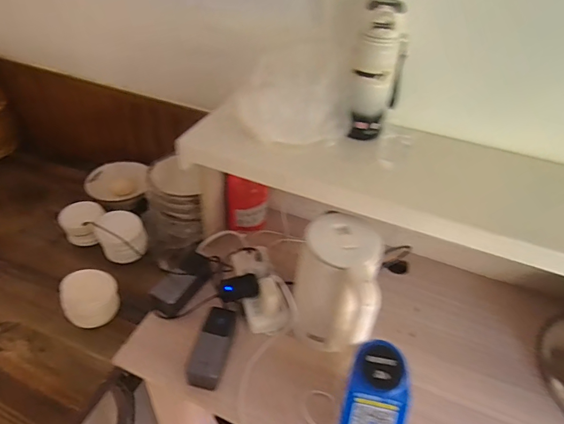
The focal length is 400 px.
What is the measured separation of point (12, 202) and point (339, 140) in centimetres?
91.5

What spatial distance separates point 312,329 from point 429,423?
23.9 cm

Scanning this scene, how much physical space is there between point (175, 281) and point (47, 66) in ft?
2.571

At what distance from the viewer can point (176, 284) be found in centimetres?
75.3

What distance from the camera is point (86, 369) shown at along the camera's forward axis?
72.6 centimetres

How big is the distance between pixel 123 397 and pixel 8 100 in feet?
2.947

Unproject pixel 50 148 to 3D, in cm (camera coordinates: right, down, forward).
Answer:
(-70.8, -19.5, 120.0)

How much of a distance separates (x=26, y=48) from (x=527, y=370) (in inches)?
56.08

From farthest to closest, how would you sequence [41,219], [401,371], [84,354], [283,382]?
[41,219]
[84,354]
[283,382]
[401,371]

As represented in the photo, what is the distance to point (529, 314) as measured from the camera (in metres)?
0.813

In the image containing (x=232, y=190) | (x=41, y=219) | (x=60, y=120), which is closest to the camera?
(x=232, y=190)

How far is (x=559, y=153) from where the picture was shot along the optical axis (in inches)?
44.48

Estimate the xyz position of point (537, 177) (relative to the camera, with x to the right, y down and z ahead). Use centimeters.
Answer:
(49.8, -6.7, 78.6)

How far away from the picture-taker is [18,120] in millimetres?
1172

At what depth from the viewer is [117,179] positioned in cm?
104.0

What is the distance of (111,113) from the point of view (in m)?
1.059

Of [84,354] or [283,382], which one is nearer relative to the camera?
[283,382]

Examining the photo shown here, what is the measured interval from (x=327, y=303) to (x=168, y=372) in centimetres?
30.3

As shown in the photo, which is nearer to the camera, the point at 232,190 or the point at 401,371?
the point at 401,371

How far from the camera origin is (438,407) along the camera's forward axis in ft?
2.240

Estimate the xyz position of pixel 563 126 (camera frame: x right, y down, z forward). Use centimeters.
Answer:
(71.2, -21.7, 102.2)

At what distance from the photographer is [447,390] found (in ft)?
2.322

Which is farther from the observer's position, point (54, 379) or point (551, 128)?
point (551, 128)
